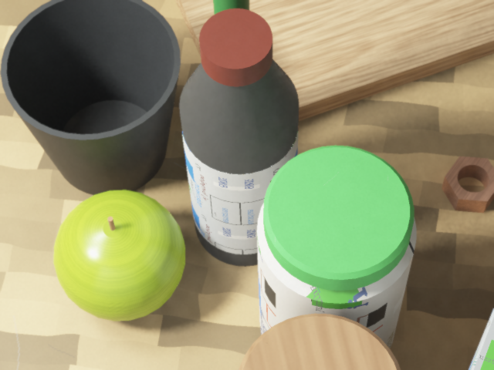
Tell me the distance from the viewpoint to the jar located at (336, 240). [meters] 0.491 metres or so.
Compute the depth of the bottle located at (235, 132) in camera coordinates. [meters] Maybe 0.518 metres.
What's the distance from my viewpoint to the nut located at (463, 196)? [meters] Roughly 0.629 metres.
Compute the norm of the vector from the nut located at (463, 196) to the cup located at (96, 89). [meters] 0.206 metres
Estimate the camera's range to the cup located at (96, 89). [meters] Roughly 0.664 metres from the viewpoint.
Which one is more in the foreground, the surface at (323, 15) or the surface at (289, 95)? It looks like the surface at (289, 95) is nearer.
